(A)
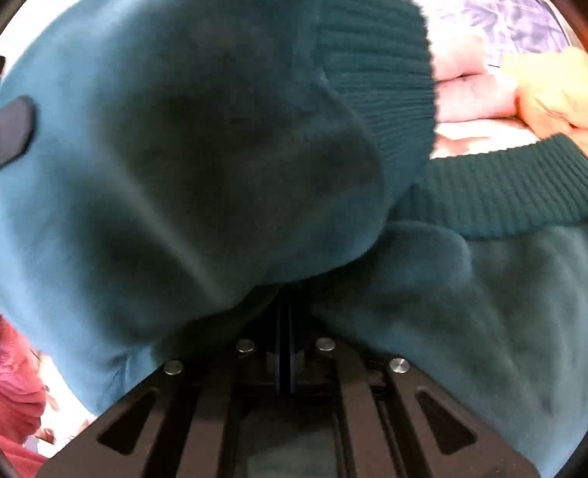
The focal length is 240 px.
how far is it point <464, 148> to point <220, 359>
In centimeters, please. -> About 27.7 centimeters, straight-line.
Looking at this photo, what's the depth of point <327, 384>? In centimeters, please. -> That's 6.2 centimeters.
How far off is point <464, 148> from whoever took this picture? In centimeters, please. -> Looks like 19.2 centimeters.
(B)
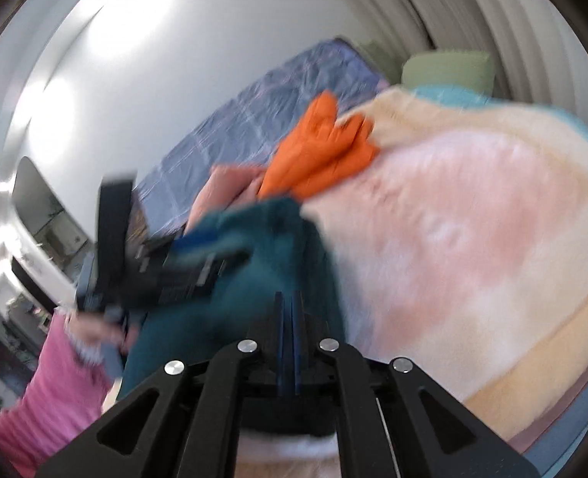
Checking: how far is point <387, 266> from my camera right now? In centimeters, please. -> It's 21.4 centimeters away.
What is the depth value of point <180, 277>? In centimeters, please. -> It's 16.6 centimeters away.
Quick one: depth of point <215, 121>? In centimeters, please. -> About 113.5 centimeters.
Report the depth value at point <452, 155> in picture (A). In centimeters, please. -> Maybe 19.5 centimeters.
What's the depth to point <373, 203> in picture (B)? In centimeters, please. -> Estimated at 28.5 centimeters.
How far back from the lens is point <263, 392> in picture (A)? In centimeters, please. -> About 6.1 centimeters from the camera.
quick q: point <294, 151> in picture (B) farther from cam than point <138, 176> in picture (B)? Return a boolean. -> False
